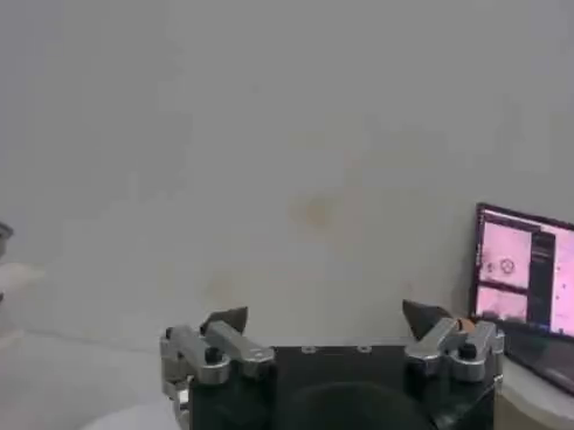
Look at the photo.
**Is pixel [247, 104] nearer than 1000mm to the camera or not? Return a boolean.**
true

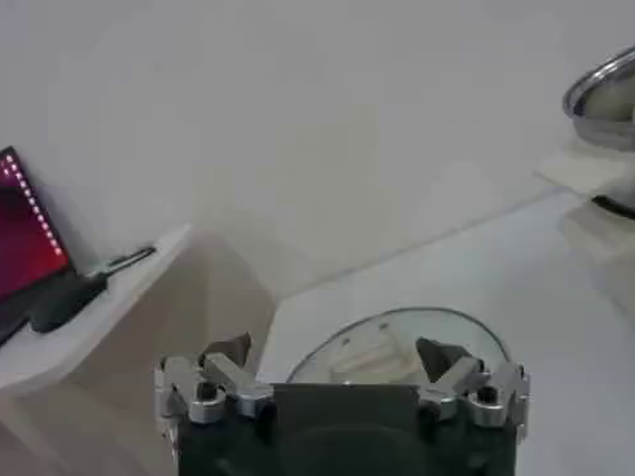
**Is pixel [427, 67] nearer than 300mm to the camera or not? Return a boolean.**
false

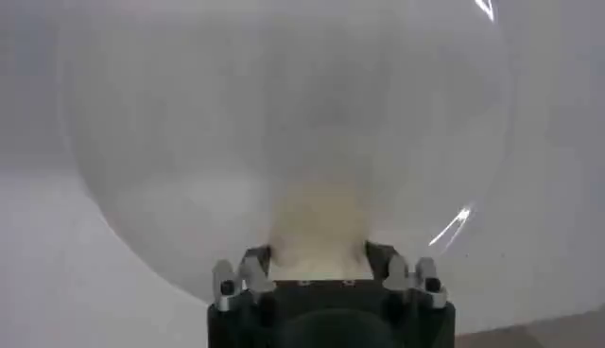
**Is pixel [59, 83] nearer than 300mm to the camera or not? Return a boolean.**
true

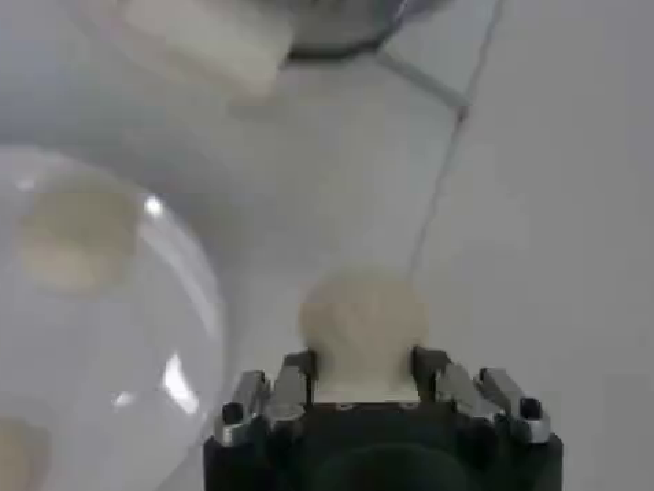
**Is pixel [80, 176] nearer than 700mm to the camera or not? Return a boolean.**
true

